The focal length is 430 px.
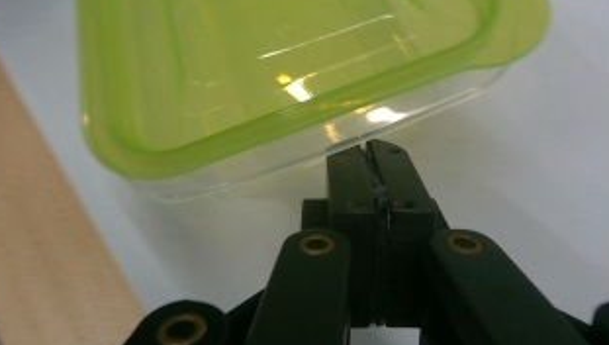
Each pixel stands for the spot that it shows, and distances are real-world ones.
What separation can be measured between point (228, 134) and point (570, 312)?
10.8 centimetres

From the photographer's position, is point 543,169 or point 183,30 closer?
point 543,169

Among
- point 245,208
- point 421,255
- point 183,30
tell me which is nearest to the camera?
point 421,255

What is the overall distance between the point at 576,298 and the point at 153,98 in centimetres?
15.6

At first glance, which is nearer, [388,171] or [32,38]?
[388,171]

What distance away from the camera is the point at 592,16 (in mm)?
147

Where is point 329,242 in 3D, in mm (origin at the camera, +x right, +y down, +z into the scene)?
(4, 12, 73)

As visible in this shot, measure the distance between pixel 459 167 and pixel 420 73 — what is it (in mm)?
33

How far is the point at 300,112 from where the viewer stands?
0.417 ft

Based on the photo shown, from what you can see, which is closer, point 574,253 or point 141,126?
point 574,253

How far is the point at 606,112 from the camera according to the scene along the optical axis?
5.21 inches

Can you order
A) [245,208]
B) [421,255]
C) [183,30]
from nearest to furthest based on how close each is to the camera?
1. [421,255]
2. [245,208]
3. [183,30]

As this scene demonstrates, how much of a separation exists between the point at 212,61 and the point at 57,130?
6.8 centimetres

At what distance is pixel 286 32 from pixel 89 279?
0.123 metres

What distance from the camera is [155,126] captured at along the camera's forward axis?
0.520 ft

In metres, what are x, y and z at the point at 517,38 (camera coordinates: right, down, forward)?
(0.076, -0.048, 0.145)

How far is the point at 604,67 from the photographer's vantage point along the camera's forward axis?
13.8cm

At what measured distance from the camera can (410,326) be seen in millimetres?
79

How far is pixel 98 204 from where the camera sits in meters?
0.158

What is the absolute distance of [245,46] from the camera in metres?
0.176

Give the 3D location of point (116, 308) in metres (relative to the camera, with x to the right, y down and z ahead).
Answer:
(-0.067, 0.049, 0.158)

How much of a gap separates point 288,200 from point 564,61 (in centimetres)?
10.7

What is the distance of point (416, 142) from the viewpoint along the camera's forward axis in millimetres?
140
